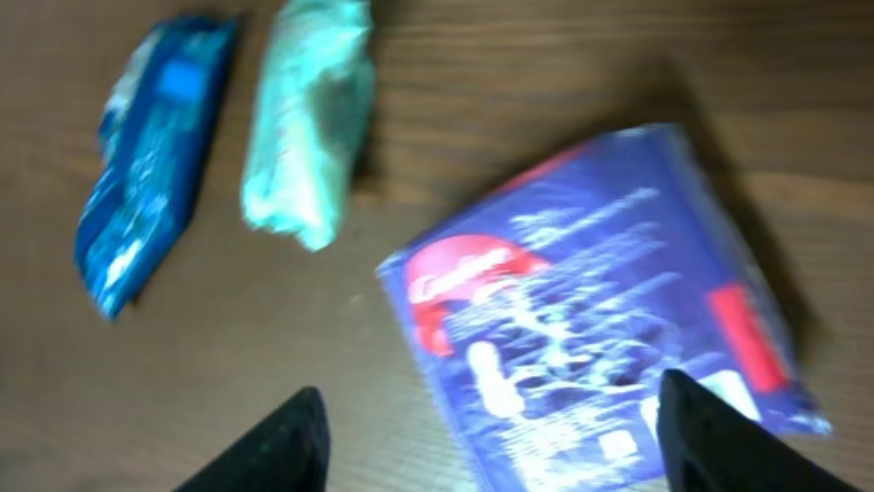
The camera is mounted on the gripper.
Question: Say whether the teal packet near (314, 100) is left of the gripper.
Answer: yes

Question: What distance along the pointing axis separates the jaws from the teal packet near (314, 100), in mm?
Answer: 163 millimeters

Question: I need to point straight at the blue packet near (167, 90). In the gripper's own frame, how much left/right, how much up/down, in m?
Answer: 0.166 meters left and 0.026 meters up

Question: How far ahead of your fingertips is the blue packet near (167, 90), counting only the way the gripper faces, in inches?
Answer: 8.2 inches

